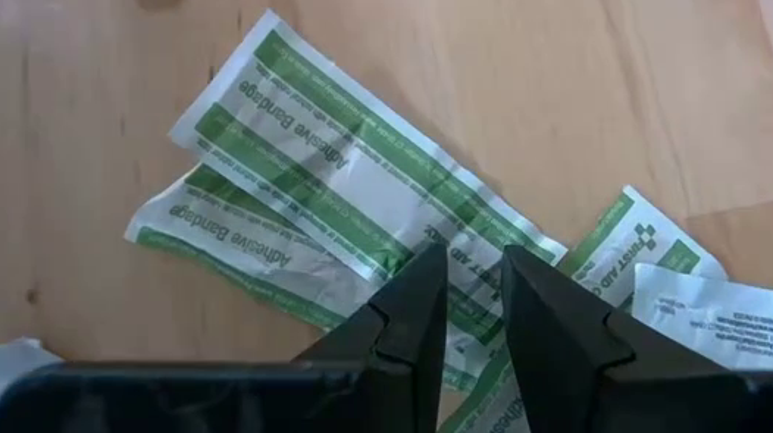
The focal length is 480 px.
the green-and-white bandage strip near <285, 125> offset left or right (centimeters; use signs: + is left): +3.8
